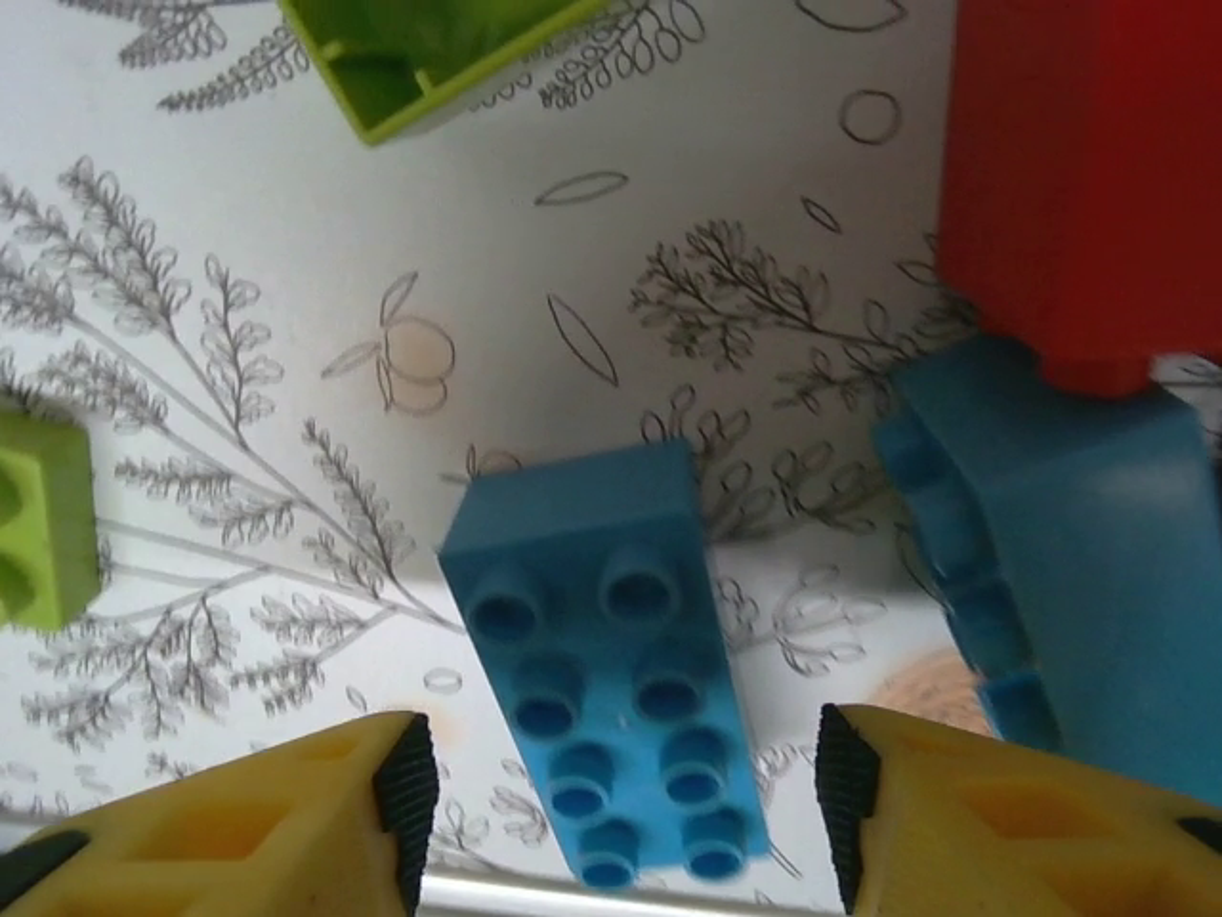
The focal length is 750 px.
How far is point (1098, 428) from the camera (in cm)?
6.8
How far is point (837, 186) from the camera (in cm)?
8.6
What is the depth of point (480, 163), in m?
0.09
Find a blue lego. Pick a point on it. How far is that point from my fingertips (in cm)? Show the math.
Where the fingertips would meet: pixel (626, 742), depth ≈ 9.3 cm
Blue lego: pixel (606, 661), depth ≈ 9.3 cm
Forward = object depth - fingertip depth = 9.3 - 9.3 = 0.0 cm
Right of the fingertips ≈ -0.2 cm
Down from the fingertips ≈ -1.0 cm
Distance = √(forward² + right² + down²) = √(0.0² + (-0.2)² + (-1.0)²) = 1.0 cm
